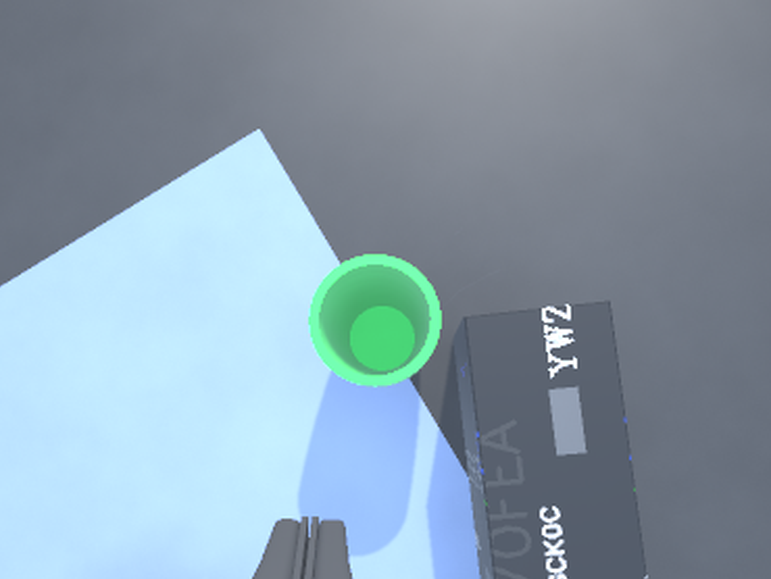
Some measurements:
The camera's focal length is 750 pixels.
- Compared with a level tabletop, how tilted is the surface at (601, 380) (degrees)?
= 0
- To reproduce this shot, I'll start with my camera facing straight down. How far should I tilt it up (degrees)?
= 10
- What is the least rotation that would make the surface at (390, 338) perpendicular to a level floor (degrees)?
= 90
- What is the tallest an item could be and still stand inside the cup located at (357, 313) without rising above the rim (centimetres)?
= 6.7
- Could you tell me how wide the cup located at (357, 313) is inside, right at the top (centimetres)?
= 4.2
